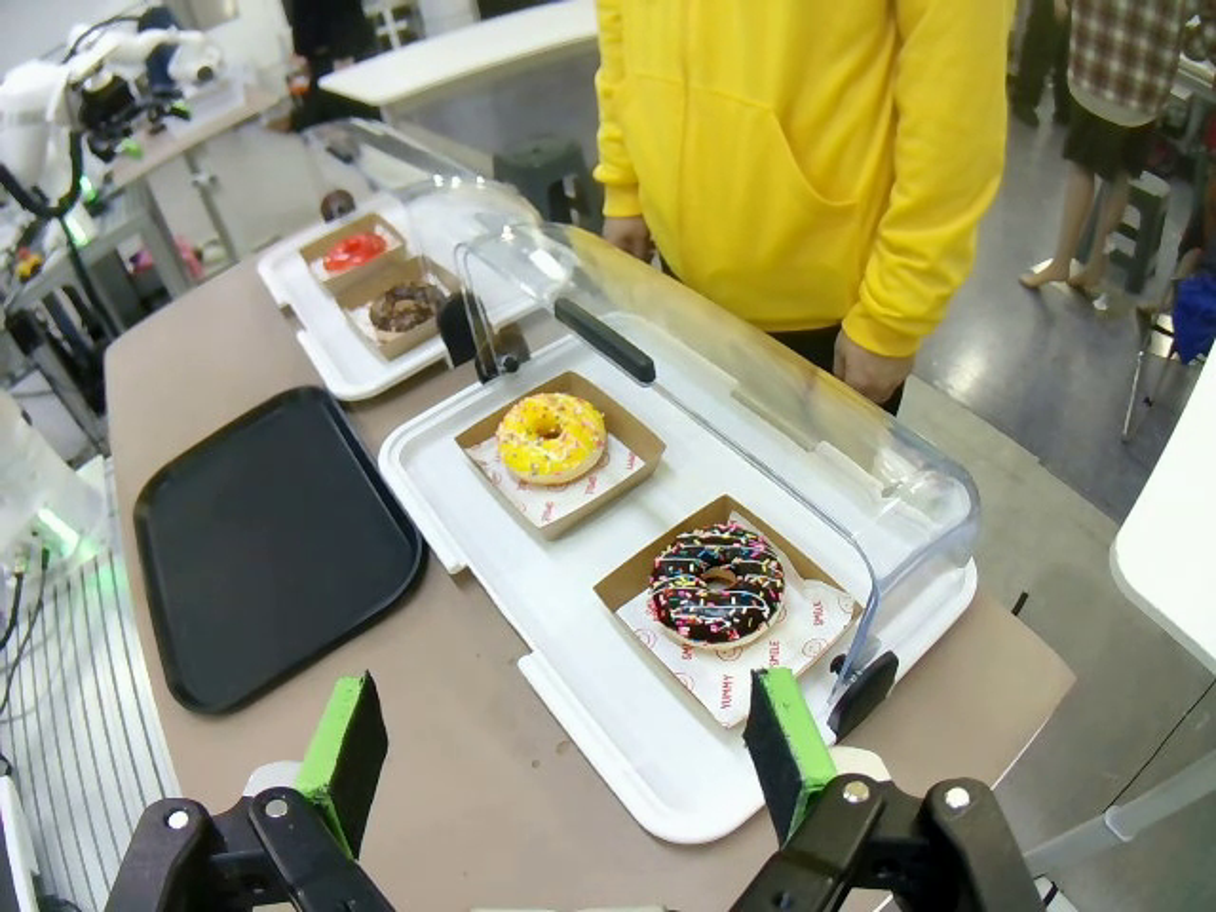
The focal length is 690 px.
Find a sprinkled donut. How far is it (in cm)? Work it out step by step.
Pixel: (724, 616)
Edge pixels: (650, 585), (783, 585)
Span in pixels = 783 - 650 = 133 px
Actual span ≈ 9.1 cm
Distance = focal length · actual span / span in pixels = 690 · 9.1 / 133 = 47.2 cm
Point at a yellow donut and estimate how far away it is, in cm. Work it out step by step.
Pixel: (551, 436)
Edge pixels: (496, 438), (605, 438)
Span in pixels = 605 - 496 = 109 px
Actual span ≈ 9.3 cm
Distance = focal length · actual span / span in pixels = 690 · 9.3 / 109 = 58.9 cm
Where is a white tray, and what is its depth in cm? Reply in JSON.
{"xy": [681, 774], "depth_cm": 41.2}
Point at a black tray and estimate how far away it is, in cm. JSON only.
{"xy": [276, 540], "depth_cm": 59.0}
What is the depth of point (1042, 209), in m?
2.426
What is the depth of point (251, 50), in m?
2.358
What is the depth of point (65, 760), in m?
0.593
